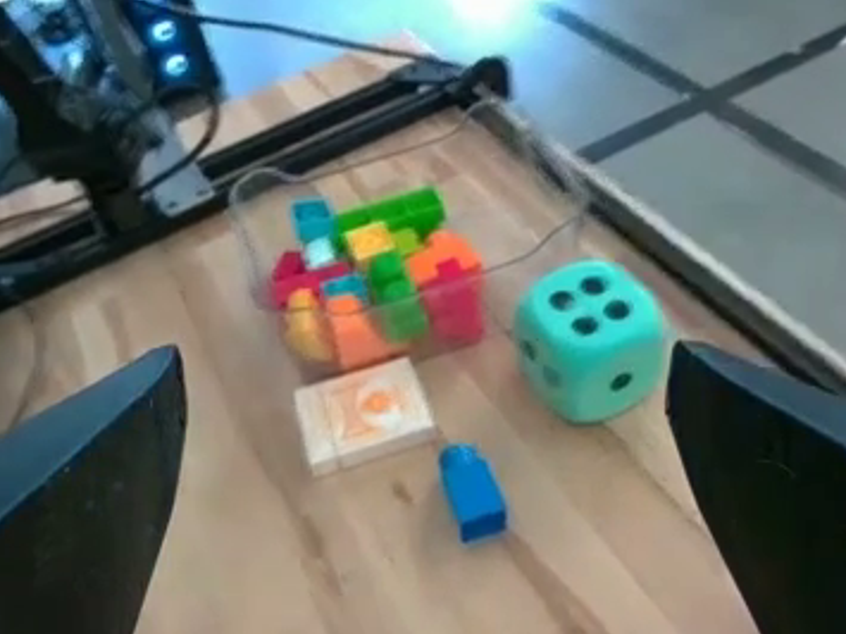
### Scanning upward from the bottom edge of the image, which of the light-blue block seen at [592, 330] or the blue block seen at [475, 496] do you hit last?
The light-blue block.

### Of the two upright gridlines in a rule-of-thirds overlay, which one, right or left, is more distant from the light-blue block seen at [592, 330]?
Left.

